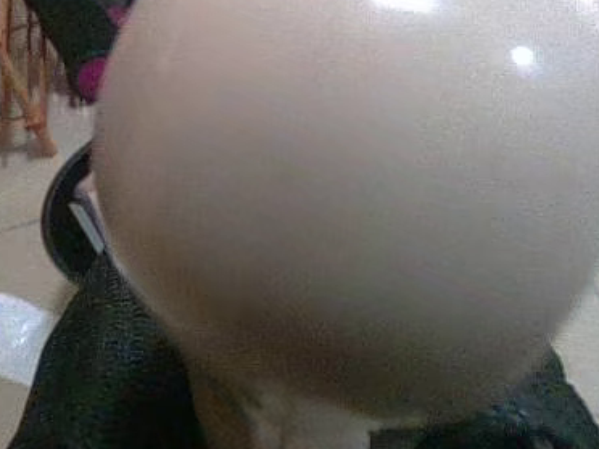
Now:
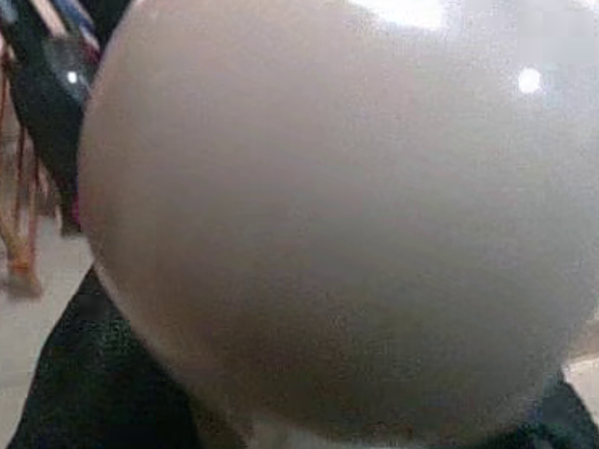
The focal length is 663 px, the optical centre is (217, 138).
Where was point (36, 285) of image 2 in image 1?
[50, 148]
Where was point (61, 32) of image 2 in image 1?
out of view
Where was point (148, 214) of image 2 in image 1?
on the gripper
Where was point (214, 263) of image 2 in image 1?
on the gripper
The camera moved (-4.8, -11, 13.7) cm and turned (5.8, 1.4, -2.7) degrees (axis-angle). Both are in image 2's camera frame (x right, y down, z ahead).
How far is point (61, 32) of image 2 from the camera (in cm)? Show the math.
In image 1: out of view, so can't triangulate
Depth by eye ≈ 102.1 cm
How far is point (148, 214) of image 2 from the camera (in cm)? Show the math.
In image 1: it moves with the camera, so can't triangulate
Depth by eye ≈ 6.9 cm
